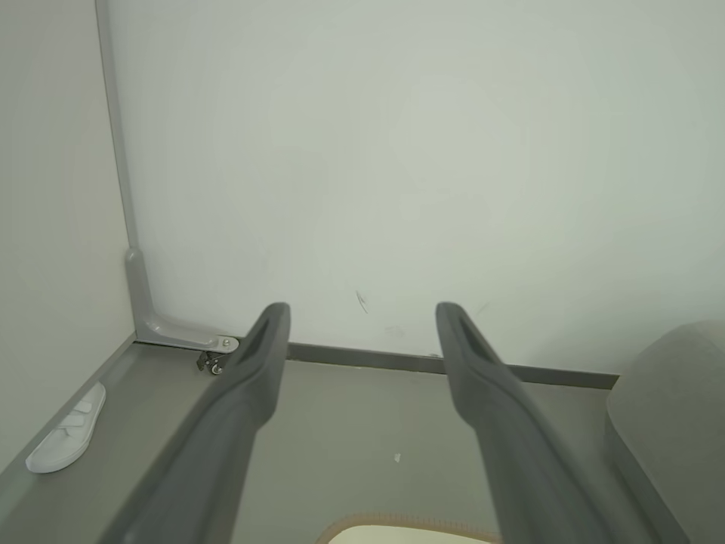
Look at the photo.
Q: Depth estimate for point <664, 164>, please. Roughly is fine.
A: About 61 cm from the camera.
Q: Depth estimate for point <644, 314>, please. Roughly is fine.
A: About 77 cm from the camera.
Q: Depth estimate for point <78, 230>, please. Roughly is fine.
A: About 54 cm from the camera.
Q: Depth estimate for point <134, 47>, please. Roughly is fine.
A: About 54 cm from the camera.
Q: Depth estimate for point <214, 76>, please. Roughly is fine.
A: About 56 cm from the camera.
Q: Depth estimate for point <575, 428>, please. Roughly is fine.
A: About 74 cm from the camera.
